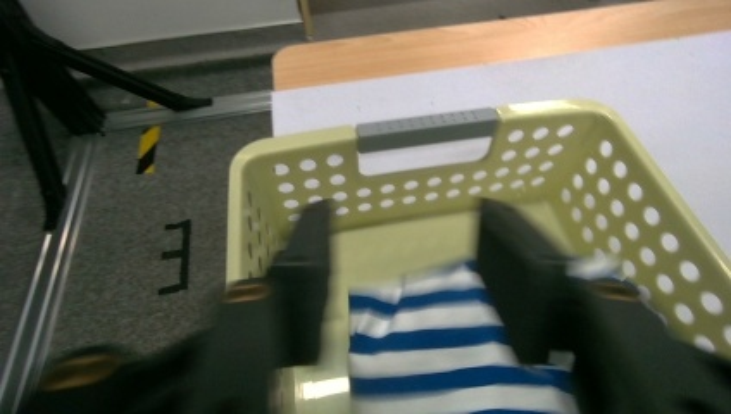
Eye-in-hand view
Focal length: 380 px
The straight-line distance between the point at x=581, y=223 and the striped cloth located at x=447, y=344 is 119 mm.
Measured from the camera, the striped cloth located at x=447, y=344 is 202 mm away.
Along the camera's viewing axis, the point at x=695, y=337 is 172 mm out.
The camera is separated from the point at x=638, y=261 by 199 mm.
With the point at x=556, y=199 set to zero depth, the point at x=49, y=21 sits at 851 mm.
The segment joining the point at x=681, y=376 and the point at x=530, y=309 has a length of 25 mm.
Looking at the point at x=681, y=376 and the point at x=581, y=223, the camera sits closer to the point at x=681, y=376.
